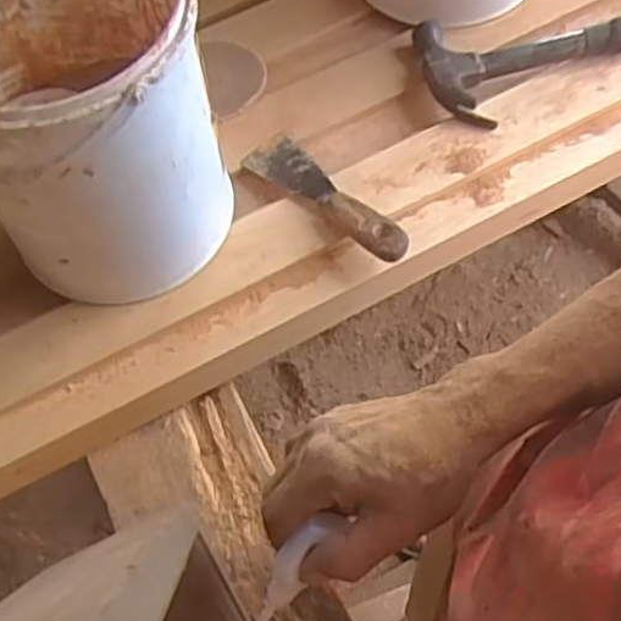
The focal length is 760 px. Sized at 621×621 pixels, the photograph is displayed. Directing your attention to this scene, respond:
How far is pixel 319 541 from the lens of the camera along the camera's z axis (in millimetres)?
405

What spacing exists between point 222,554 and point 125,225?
24.3cm

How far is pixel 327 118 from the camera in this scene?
0.664m

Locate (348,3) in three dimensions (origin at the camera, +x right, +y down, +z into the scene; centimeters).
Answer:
(3.5, -28.3, 73.6)

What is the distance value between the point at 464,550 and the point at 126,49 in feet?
1.443

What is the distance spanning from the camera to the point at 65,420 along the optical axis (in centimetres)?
54.4

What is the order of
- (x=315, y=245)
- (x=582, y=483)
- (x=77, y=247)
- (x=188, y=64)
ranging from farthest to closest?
(x=315, y=245) > (x=77, y=247) > (x=188, y=64) > (x=582, y=483)

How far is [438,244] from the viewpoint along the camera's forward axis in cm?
61.3

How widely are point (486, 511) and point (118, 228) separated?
304 millimetres

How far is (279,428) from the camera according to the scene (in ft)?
4.395

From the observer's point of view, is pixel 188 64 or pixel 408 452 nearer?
pixel 408 452

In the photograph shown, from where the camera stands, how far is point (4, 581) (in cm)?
123.9

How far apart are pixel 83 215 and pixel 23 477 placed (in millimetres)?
207

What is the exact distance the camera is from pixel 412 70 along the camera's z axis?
68.4 cm

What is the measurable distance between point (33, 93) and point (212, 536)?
35.6 cm

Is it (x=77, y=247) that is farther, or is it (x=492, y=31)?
(x=492, y=31)

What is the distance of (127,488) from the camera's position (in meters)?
0.560

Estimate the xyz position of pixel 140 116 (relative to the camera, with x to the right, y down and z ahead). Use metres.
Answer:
(-0.096, -0.109, 0.441)

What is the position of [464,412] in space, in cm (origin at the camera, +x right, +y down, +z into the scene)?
(8.1, 5.4, 39.6)

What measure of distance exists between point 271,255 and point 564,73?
302 millimetres

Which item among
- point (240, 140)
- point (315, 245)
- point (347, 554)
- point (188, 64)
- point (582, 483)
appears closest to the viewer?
point (582, 483)

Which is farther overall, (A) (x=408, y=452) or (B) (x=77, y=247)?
(B) (x=77, y=247)

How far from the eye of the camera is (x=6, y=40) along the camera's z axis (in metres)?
0.555
